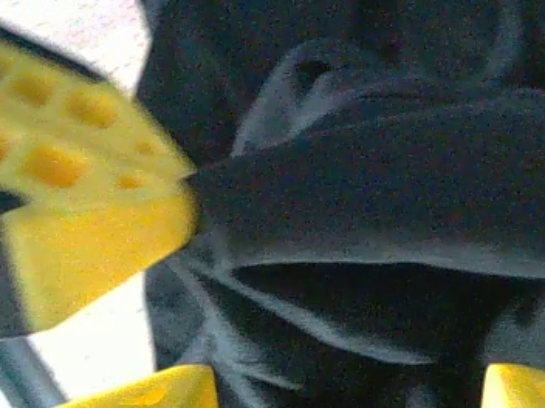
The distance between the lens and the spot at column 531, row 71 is 258 mm.
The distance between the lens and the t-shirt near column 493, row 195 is 111 mm.
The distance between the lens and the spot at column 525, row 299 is 155 mm.
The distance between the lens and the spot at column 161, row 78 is 349 mm.
